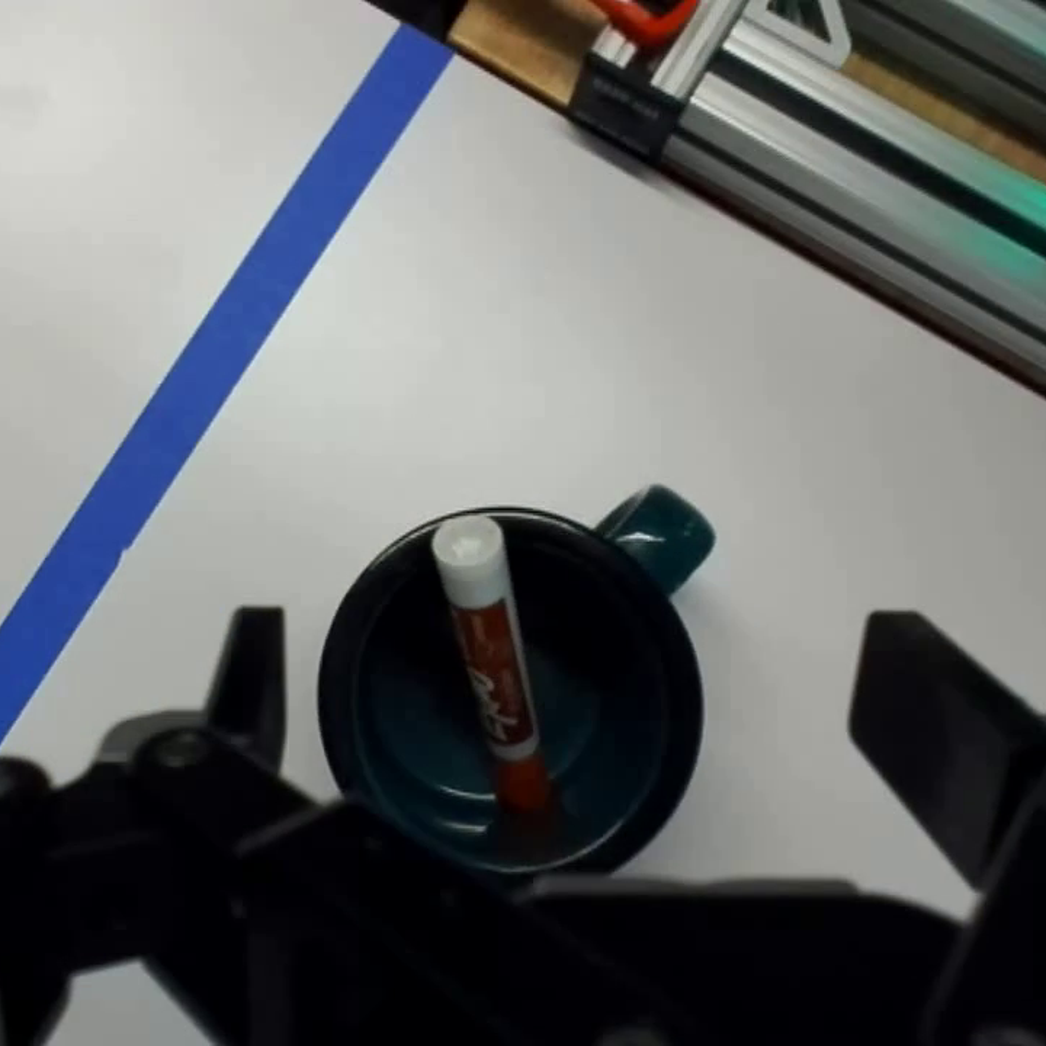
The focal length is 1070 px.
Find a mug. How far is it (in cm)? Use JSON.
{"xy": [621, 557], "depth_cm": 28.8}
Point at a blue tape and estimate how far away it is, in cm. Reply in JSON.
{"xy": [148, 459], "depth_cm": 38.7}
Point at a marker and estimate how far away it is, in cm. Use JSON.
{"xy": [471, 546], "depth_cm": 27.6}
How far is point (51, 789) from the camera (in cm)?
11.1
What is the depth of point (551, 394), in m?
0.387
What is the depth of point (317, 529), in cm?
38.3
